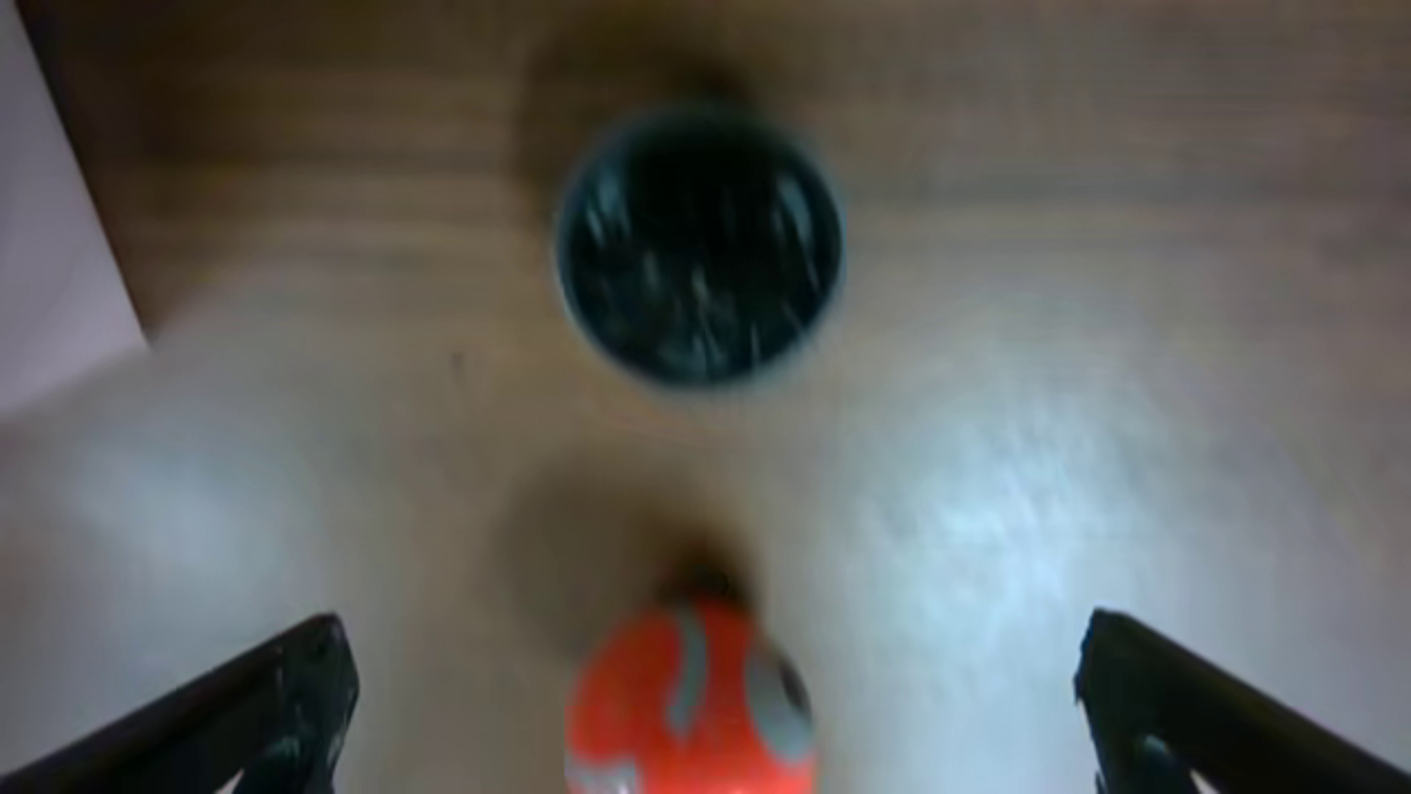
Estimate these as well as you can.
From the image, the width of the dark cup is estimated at 5 cm.
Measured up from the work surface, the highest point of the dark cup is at 2 cm.
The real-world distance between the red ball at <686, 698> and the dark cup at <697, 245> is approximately 9 cm.
